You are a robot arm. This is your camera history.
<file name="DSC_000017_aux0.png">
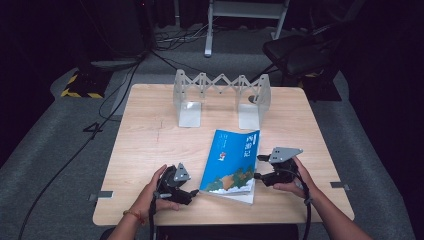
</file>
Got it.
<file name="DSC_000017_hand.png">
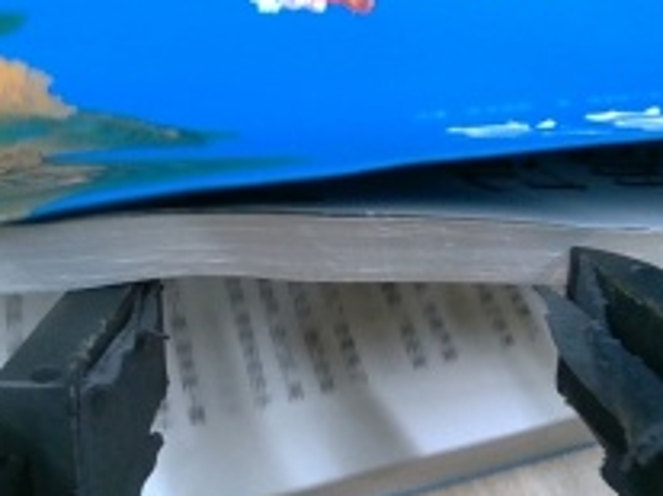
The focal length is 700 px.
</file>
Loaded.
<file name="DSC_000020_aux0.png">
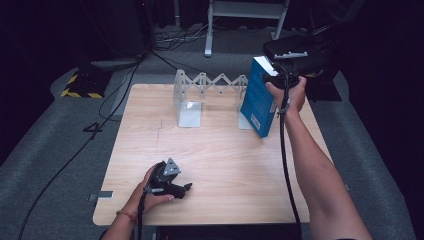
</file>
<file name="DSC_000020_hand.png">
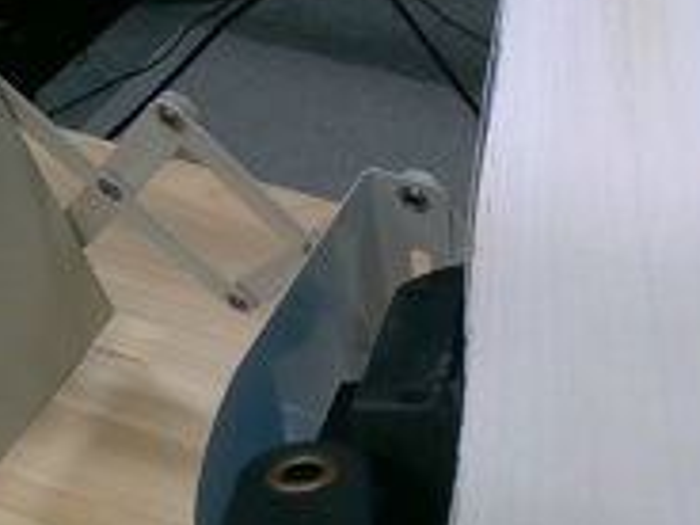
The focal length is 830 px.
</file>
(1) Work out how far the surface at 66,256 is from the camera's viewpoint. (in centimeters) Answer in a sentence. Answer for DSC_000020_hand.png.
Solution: Measured from the camera, the surface at 66,256 is 34 cm away.
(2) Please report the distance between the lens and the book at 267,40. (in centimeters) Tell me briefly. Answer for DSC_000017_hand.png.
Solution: The depth of the book at 267,40 is 18 cm.
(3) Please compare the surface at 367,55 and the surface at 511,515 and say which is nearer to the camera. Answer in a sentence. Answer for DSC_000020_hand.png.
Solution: The nearer to the camera, of the surface at 367,55 and the surface at 511,515, is the surface at 511,515.
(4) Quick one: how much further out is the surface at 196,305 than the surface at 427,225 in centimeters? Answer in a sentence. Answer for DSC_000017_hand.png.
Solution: Compared with the surface at 427,225, the surface at 196,305 is farther from the lens by 3 cm.
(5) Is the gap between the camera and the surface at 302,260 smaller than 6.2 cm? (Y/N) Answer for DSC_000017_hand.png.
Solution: N
